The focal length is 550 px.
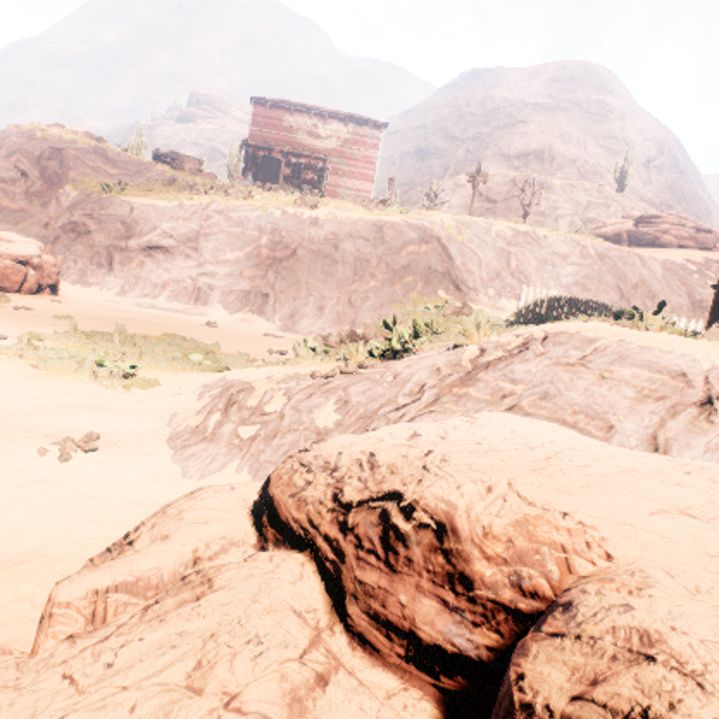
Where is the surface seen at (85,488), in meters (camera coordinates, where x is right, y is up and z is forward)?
(-2.68, -1.24, 5.25)

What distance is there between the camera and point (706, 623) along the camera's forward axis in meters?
1.54

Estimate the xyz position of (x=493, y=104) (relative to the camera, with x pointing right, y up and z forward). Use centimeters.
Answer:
(1723, 3332, 7167)

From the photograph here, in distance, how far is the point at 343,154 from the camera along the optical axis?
41.2m

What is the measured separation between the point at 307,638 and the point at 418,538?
1.86ft

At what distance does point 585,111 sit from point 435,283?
5831cm

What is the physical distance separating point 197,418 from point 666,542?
6.00 meters

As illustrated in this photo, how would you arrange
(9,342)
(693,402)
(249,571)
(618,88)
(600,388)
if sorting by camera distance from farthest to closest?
(618,88), (9,342), (600,388), (693,402), (249,571)

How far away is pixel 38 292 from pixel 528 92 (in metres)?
74.2

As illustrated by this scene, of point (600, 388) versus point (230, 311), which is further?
point (230, 311)

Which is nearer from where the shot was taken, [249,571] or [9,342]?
[249,571]

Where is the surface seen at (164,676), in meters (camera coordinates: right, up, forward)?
(-0.67, -1.08, 1.89)

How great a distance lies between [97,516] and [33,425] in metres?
2.65

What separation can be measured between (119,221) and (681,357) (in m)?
25.4

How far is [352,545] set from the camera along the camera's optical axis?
8.18ft

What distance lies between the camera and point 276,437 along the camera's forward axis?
588 centimetres

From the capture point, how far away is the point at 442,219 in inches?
1149

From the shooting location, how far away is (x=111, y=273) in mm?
23822

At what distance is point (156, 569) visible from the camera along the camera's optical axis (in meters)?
2.76

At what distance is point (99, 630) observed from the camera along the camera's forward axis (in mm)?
2222

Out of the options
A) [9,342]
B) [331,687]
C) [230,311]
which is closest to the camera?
[331,687]

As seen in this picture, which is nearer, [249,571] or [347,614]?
[347,614]

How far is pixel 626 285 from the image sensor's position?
27598 millimetres
